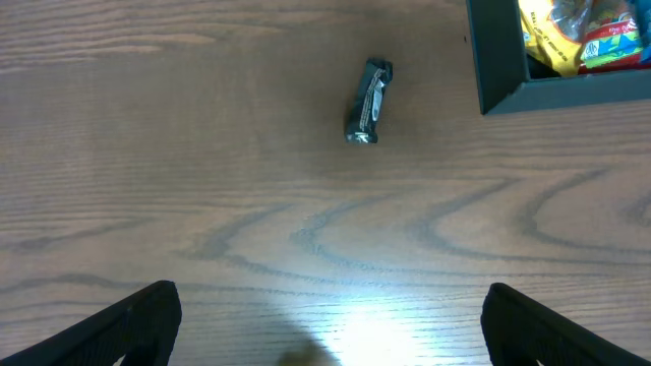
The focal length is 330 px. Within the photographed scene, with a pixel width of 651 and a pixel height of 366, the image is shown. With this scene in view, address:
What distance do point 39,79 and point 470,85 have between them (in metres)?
0.46

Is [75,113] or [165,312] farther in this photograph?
[75,113]

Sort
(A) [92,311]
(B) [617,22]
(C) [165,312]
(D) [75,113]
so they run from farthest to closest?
(D) [75,113] → (A) [92,311] → (B) [617,22] → (C) [165,312]

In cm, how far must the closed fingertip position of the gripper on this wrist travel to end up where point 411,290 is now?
23.5

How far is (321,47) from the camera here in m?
0.34

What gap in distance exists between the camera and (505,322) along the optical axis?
0.275 feet

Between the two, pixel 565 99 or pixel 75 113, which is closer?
pixel 565 99

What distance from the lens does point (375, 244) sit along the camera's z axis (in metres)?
0.31

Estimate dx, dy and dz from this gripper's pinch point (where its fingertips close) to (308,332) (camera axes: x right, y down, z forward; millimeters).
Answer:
(-18, 107, 216)

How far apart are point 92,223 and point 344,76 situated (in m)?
0.30

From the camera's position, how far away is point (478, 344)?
0.978 ft

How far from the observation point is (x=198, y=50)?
0.35 m

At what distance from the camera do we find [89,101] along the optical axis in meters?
0.35

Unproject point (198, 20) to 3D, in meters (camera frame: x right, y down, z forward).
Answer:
(-0.139, -0.174, 0.350)

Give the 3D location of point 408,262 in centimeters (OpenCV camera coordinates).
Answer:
(7.5, 7.4, 31.0)

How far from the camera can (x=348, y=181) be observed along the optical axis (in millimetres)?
321

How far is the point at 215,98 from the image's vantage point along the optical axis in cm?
34.1

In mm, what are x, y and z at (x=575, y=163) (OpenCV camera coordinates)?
(230, -19, 306)

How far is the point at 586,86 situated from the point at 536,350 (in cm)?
25.2

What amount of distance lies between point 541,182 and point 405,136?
133 mm

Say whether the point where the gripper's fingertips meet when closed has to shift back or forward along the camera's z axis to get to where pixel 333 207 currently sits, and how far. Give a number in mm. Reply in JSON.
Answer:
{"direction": "forward", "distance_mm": 225}

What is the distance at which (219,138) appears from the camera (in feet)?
1.10

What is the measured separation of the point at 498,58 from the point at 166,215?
340 millimetres

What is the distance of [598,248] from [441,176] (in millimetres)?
154

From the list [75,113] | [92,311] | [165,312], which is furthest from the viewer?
[75,113]

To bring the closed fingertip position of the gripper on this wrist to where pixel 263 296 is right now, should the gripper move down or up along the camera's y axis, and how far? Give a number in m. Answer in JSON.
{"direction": "down", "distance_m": 0.075}

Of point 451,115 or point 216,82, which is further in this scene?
point 216,82
